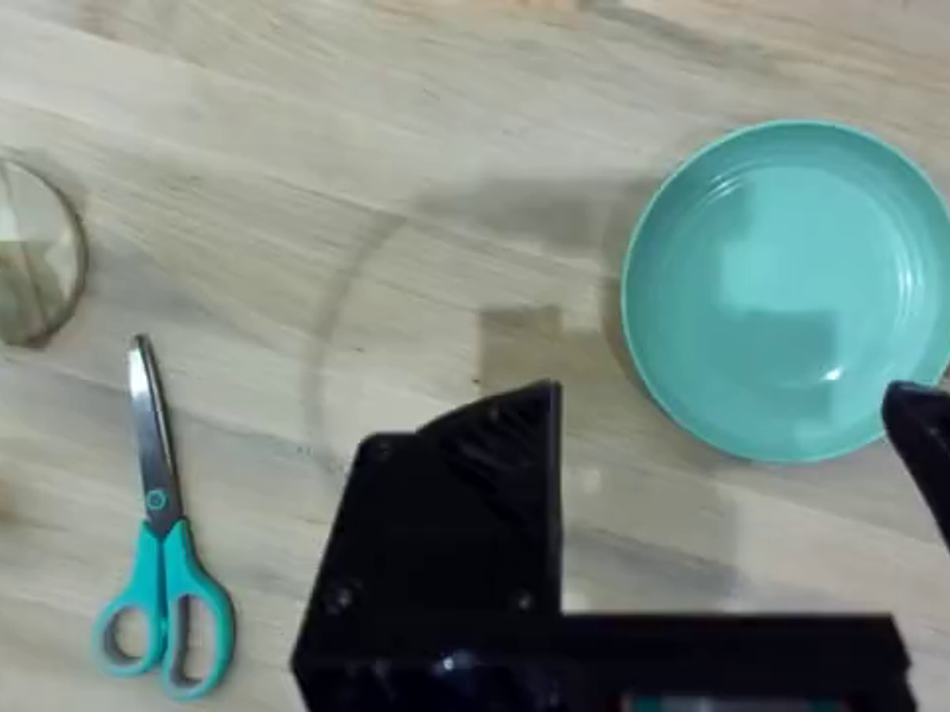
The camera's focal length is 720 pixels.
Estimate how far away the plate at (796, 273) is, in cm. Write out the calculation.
Physical size ≈ 17.7 cm
Edges: (793, 121), (793, 461)
Apparent size = 461 - 121 = 340 px
Depth = focal length × physical size / apparent size = 720 × 17.7 / 340 = 37.5 cm
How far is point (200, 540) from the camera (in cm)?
42.0
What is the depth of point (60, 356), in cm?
41.0
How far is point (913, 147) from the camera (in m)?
0.39
